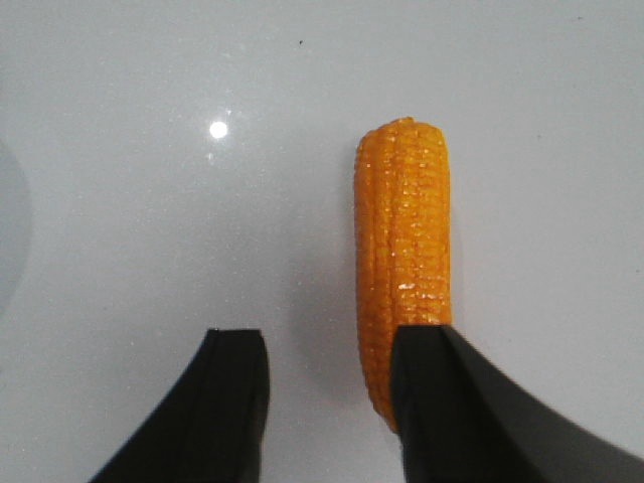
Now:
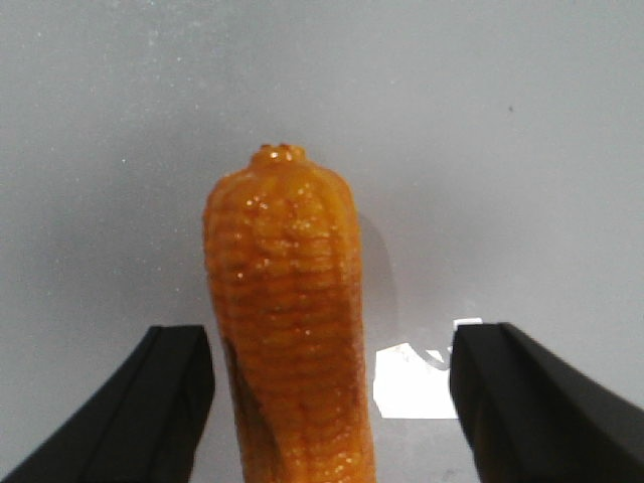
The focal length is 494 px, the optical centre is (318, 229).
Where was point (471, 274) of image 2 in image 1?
[514, 234]
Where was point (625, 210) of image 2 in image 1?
[615, 206]
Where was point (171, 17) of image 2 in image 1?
[336, 73]
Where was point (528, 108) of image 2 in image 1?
[548, 141]
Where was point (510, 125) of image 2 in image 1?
[537, 149]
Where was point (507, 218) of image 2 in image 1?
[537, 202]
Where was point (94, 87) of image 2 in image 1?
[285, 102]
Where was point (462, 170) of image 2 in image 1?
[507, 170]
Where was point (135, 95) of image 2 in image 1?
[308, 108]
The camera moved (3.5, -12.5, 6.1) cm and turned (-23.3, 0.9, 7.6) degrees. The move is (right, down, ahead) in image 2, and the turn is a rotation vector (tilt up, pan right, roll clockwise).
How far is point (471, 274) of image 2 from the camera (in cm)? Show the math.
Same point in image 1: (514, 234)
Lens distortion: small
Without the rotation = (514, 234) rotated by (23.3, -0.9, -7.6) degrees = (508, -6)
Disparity in y = -6 - 274 = -280 px
Pixels from centre = -6 - 229 = -235 px
Depth = (focal length · move down - pixels from centre · move ahead) / disparity = (494 · (-12.5) - (-235) · 6.1) / (-280) = (-6175 - (-1433.5)) / (-280) = -4741.5 / (-280) = 16.9 cm
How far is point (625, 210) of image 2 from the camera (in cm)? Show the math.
Same point in image 1: (615, 206)
Lens distortion: small
Without the rotation = (615, 206) rotated by (23.3, -0.9, -7.6) degrees = (621, -56)
Disparity in y = -56 - 210 = -266 px
Pixels from centre = -56 - 229 = -285 px
Depth = (focal length · move down - pixels from centre · move ahead) / disparity = (494 · (-12.5) - (-285) · 6.1) / (-266) = (-6175 - (-1738.5)) / (-266) = -4436.5 / (-266) = 16.7 cm
